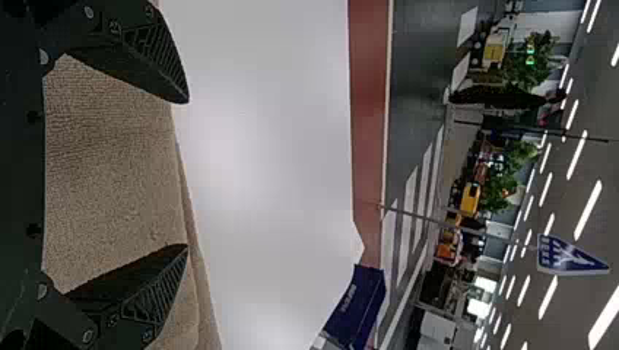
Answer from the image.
Question: Of the surface at (x=552, y=320) and the surface at (x=463, y=57), which is a longer way from the camera? Reply in plain English.
Answer: Given the surface at (x=552, y=320) and the surface at (x=463, y=57), the farther one from the lens is the surface at (x=463, y=57).

Question: Of the surface at (x=429, y=66) and the surface at (x=161, y=148), which is a longer way from the camera? Reply in plain English.
Answer: Given the surface at (x=429, y=66) and the surface at (x=161, y=148), the farther one from the lens is the surface at (x=429, y=66).

Question: Of the surface at (x=405, y=263) and the surface at (x=532, y=279), which is a longer way from the camera? Reply in plain English.
Answer: Given the surface at (x=405, y=263) and the surface at (x=532, y=279), the farther one from the lens is the surface at (x=532, y=279).

